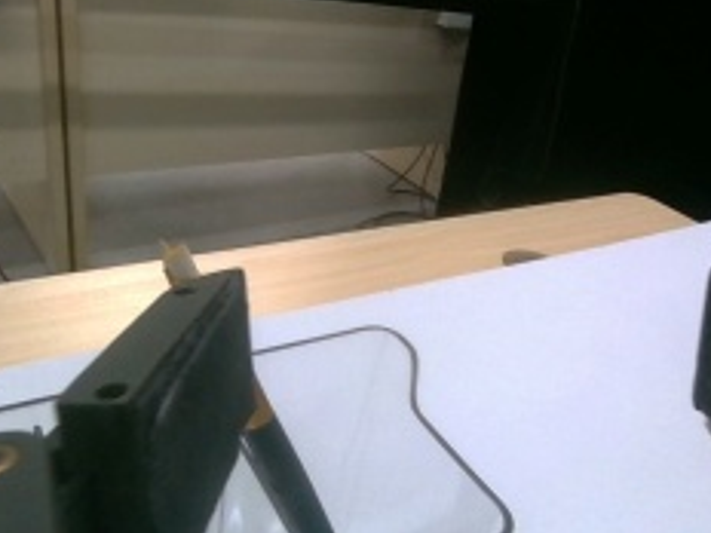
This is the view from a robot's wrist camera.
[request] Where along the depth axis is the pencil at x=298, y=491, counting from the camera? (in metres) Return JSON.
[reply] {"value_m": 0.146}
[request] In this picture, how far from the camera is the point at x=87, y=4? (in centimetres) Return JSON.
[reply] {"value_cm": 127.7}
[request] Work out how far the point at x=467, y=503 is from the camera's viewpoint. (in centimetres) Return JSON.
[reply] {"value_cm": 15.3}
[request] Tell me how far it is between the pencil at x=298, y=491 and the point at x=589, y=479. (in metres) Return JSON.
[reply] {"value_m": 0.179}
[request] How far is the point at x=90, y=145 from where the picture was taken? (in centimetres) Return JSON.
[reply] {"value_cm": 141.6}
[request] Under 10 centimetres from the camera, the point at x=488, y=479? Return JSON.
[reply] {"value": false}
